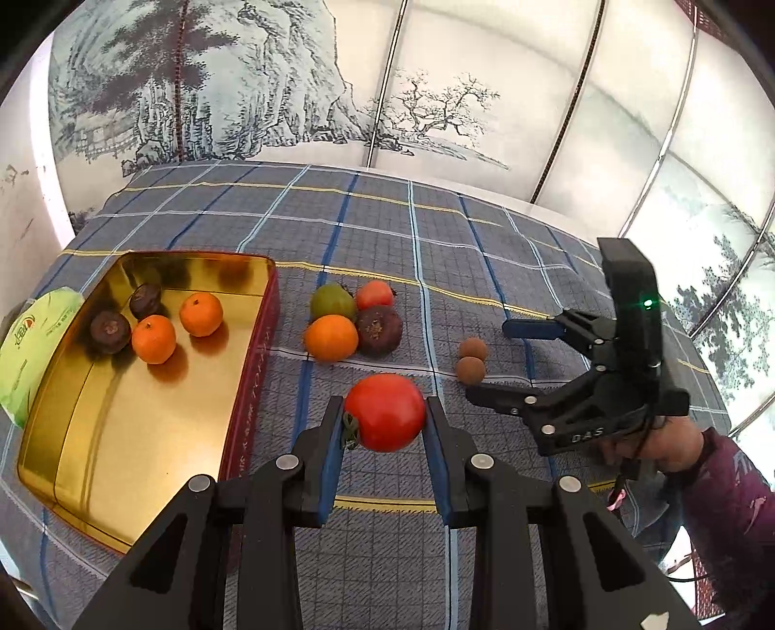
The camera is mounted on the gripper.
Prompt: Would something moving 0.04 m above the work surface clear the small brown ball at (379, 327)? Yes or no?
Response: yes

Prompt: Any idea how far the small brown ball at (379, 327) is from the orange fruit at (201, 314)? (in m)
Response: 0.147

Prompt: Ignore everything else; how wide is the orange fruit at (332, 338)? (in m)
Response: 0.040

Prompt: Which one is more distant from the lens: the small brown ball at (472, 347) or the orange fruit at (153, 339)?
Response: small brown ball

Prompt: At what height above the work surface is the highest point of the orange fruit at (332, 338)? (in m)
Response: 0.034

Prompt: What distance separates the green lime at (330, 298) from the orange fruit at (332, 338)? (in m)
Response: 0.041

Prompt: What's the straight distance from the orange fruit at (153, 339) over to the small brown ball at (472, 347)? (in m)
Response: 0.264

